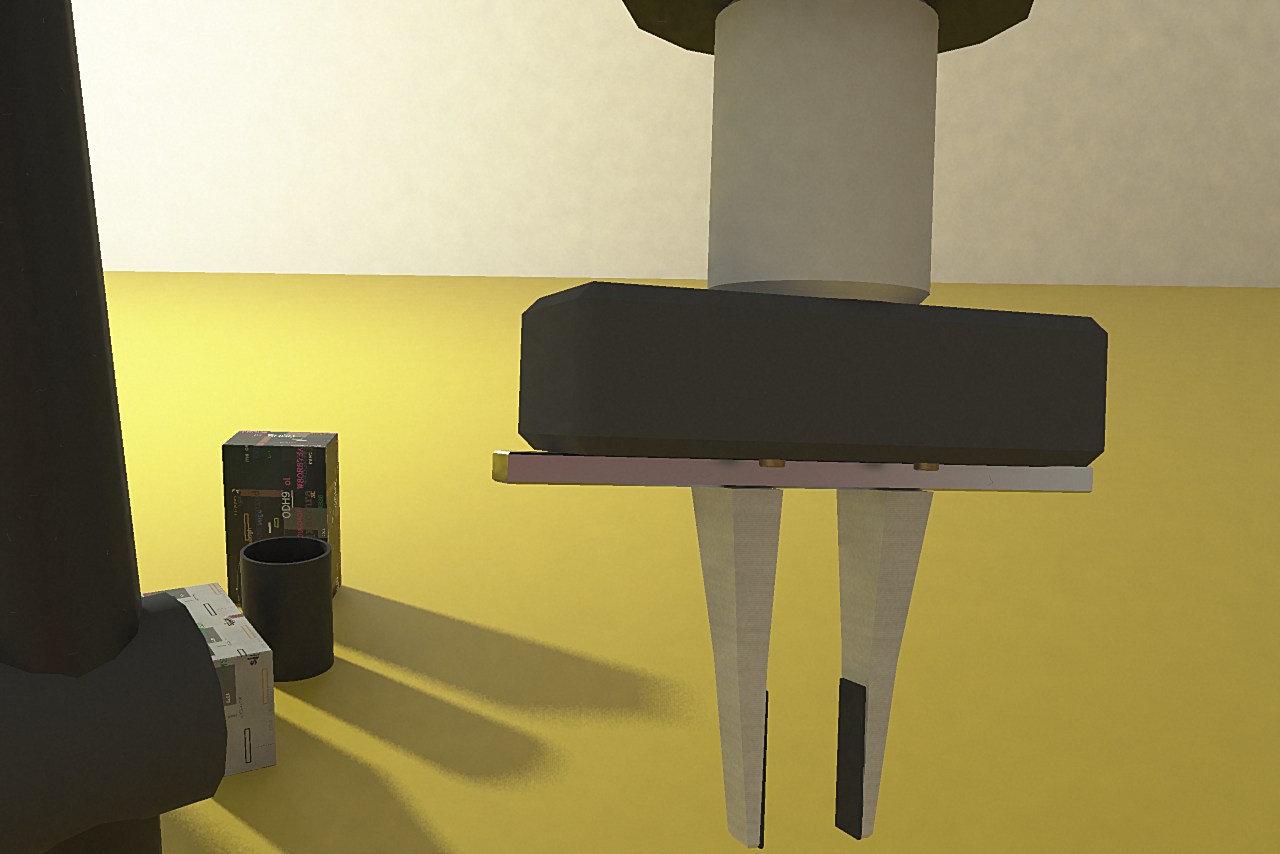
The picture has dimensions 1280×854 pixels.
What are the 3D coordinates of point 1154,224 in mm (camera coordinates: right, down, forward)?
(1745, -687, 4420)

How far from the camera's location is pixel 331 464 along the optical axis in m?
1.325

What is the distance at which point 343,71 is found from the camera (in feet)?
12.917

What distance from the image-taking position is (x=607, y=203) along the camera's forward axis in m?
4.141

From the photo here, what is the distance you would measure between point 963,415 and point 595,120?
155.26 inches

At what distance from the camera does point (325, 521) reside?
1.311 metres

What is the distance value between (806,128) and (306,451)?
1.111m

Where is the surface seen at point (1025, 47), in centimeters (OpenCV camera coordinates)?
(124.8, -122.8, 421.8)

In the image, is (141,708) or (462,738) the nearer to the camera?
(141,708)

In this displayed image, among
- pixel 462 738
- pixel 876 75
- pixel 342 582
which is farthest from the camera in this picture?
pixel 342 582

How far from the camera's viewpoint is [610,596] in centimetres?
138.3

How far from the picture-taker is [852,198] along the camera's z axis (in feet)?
0.809

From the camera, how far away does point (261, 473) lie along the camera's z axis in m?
1.298

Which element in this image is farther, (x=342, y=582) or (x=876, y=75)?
(x=342, y=582)

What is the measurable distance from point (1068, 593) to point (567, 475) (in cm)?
129.8

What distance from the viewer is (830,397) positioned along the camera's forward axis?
0.246 metres

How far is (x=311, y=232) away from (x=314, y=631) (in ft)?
10.072
